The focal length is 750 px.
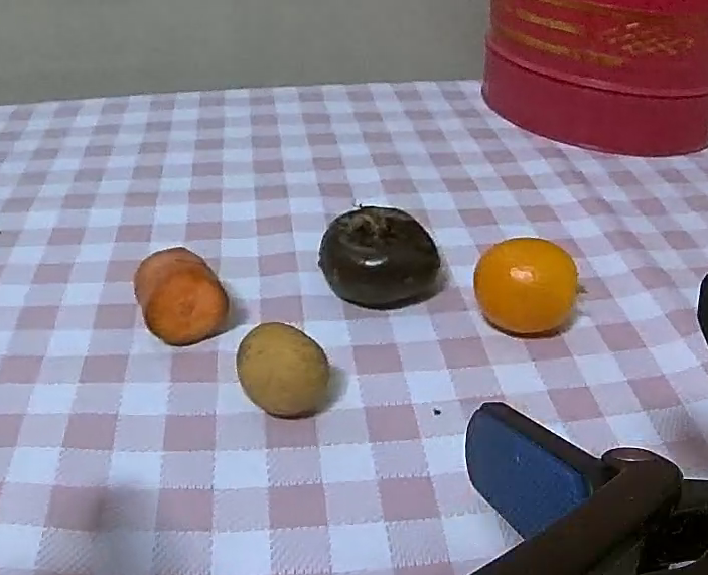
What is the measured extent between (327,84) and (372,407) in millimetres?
318

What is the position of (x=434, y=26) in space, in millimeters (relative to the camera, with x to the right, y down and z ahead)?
(58, -172, 481)

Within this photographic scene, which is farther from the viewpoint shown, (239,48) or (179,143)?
(239,48)

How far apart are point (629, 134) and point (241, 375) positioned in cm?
26.3

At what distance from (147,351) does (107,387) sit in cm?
2.1

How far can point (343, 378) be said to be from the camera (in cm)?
23.8

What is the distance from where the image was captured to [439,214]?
32.7 centimetres

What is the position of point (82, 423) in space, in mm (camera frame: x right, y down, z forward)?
(-81, 42, 215)

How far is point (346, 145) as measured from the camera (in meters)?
0.385

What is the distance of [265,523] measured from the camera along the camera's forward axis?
190 mm

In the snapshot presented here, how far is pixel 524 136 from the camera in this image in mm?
399

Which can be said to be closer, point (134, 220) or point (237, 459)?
point (237, 459)

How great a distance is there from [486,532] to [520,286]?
0.087 meters

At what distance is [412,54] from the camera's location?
49.0 centimetres

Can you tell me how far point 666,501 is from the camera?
0.090m

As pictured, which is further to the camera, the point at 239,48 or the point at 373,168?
the point at 239,48

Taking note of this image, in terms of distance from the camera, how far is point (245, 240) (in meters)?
0.306
